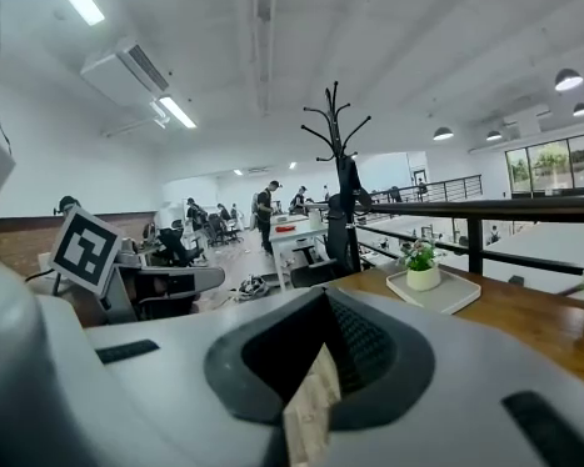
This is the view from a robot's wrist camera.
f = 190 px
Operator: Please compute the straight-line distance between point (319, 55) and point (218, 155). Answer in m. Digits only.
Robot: 3.12
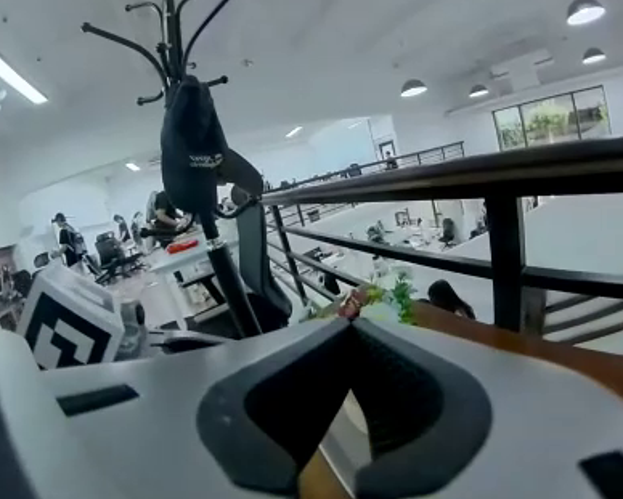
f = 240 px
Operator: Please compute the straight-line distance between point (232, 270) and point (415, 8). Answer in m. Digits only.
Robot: 4.48
